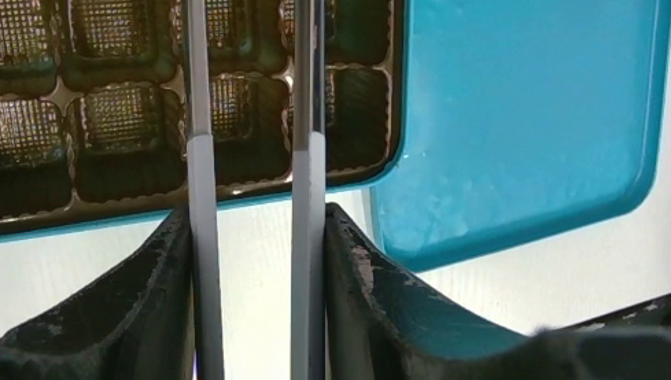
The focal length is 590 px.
Between the point at (x=424, y=102) and the point at (x=63, y=107), the more distant from the lens is the point at (x=424, y=102).
The distance from the camera to the point at (x=364, y=74) is 24.4 centimeters.
From the viewpoint of this photo, the point at (x=345, y=318) is 10.7 centimeters away.
